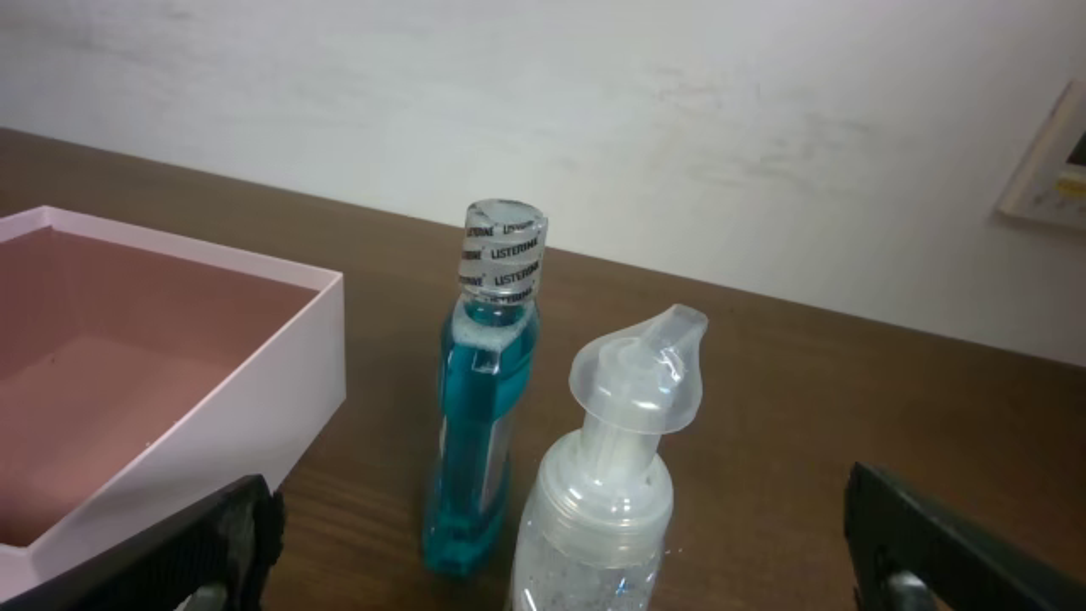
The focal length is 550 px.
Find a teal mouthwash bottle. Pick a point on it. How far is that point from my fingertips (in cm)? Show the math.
Where the fingertips would meet: at (536, 505), depth ≈ 9.5 cm
Teal mouthwash bottle: at (492, 323), depth ≈ 21.0 cm
Ahead = object depth − fingertip depth = 21.0 − 9.5 = 11.5 cm
Right of the fingertips ≈ -1.7 cm
Down from the fingertips ≈ -2.7 cm
Total distance = √(ahead² + right² + down²) = √(11.5² + (-1.7)² + (-2.7)²) = 11.9 cm
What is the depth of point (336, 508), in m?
0.287
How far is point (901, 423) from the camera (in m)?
0.438
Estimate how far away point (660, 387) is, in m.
0.151
